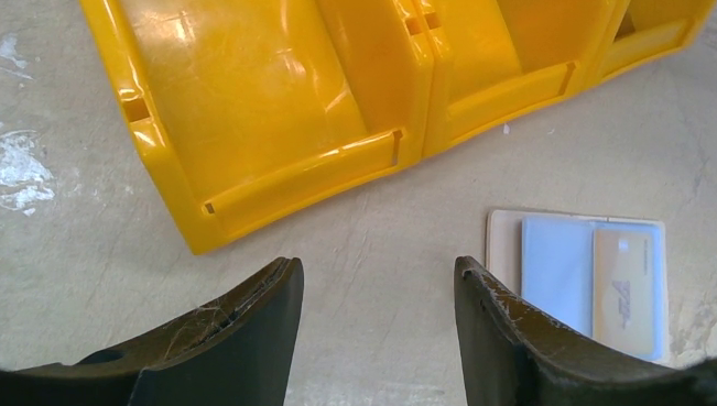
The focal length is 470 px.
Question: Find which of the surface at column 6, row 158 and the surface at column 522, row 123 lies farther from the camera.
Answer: Between the surface at column 6, row 158 and the surface at column 522, row 123, the one lying at greater depth is the surface at column 522, row 123.

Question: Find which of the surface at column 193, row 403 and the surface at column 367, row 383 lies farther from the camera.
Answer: Between the surface at column 193, row 403 and the surface at column 367, row 383, the one lying at greater depth is the surface at column 367, row 383.

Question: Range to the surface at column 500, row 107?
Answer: Along the camera's viewing axis, the surface at column 500, row 107 is 0.260 m out.

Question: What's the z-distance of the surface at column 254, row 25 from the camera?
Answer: Looking through the camera, the surface at column 254, row 25 is about 0.256 m away.

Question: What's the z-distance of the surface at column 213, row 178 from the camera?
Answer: The surface at column 213, row 178 sits 0.245 m from the camera.

